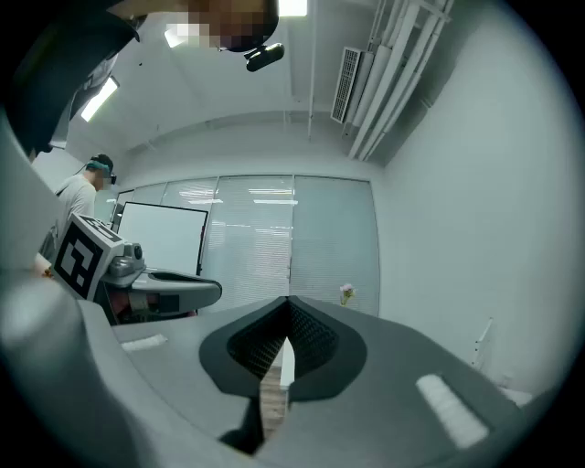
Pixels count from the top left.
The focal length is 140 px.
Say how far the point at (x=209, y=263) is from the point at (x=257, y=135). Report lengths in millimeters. 2078 millimeters or so.
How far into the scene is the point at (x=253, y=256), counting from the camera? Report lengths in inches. Estimated at 61.7 inches.
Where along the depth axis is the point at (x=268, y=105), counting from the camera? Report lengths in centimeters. Maybe 154.3 centimeters.
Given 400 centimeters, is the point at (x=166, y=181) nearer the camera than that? Yes.
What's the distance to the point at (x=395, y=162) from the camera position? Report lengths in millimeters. It's roughly 1464 millimeters from the lens.
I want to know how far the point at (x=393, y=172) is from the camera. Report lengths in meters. It's roughly 1.529 meters from the lens.
